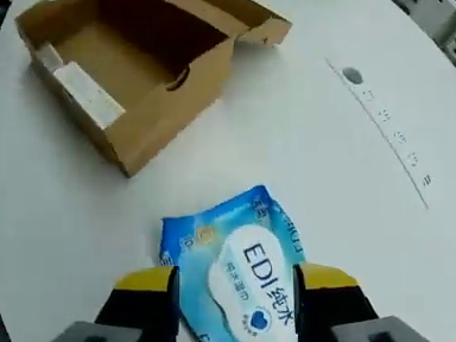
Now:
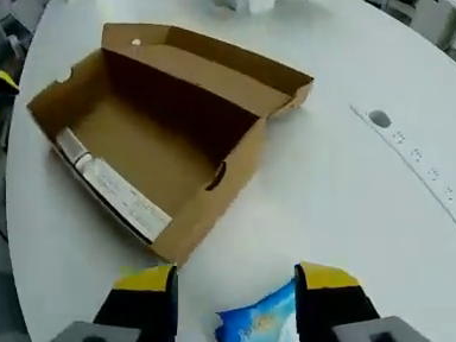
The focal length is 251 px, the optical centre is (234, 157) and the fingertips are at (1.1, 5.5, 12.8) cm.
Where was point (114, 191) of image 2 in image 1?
[81, 90]
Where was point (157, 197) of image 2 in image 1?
[119, 97]
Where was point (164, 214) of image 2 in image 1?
[121, 108]
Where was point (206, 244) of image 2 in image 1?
[162, 156]
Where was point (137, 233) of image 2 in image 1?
[94, 125]
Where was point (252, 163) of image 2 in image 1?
[217, 86]
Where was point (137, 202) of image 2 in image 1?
[101, 100]
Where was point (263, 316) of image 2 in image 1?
[205, 227]
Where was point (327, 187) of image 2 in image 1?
[288, 122]
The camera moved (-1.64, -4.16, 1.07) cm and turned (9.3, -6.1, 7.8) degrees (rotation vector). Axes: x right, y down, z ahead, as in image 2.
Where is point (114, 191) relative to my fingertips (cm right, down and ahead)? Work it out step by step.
Match in image 1: (81, 90)
Lens distortion: too large to triangulate
Depth by eye ≈ 21.4 cm
Right of the camera ≈ -11.2 cm
Down from the camera ≈ 3.2 cm
Offset = (right, down, depth) - fingertips = (-11.2, 3.2, 21.4) - (1.1, 5.5, 12.8) = (-12.3, -2.3, 8.6) cm
Between the fingers? no
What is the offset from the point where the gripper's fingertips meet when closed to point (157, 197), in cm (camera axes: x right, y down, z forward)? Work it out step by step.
Match in image 1: (119, 97)
Lens distortion: too large to triangulate
Depth by eye ≈ 27.8 cm
Right of the camera ≈ -9.0 cm
Down from the camera ≈ 4.6 cm
Offset = (right, down, depth) - fingertips = (-9.0, 4.6, 27.8) - (1.1, 5.5, 12.8) = (-10.1, -0.9, 15.0) cm
Between the fingers? no
